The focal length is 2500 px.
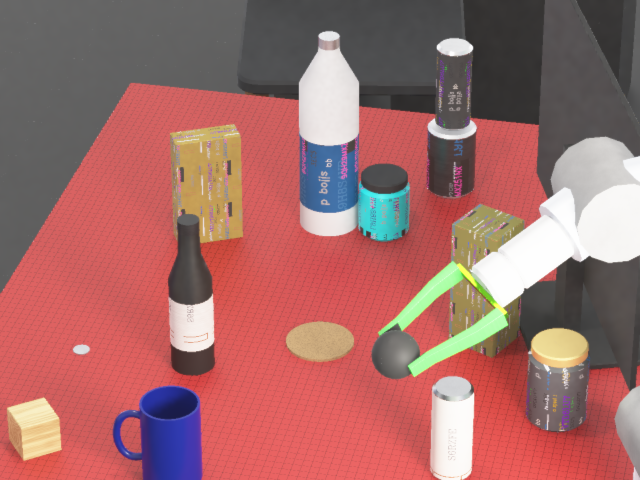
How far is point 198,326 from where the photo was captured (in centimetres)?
337.6

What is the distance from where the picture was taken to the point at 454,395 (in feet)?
10.303

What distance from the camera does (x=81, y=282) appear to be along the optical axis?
3.619 m

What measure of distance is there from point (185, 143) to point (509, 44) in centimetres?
185.6

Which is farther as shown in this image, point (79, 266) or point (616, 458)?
point (79, 266)

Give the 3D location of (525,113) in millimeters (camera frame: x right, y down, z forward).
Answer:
(446, -275, 5429)

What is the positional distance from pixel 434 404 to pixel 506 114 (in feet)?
7.700

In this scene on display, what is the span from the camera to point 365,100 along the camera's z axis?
5.634 metres

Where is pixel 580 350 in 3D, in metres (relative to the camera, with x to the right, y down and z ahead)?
(0.339, 0.144, 3.254)

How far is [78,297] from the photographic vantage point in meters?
3.585

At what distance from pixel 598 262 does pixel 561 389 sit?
0.199 metres

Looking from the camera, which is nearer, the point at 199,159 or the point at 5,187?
the point at 199,159

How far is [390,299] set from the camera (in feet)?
11.741

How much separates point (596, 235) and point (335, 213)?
2.830 ft

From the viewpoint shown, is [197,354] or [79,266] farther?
[79,266]

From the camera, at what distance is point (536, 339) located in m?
3.276

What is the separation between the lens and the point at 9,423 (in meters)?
3.268
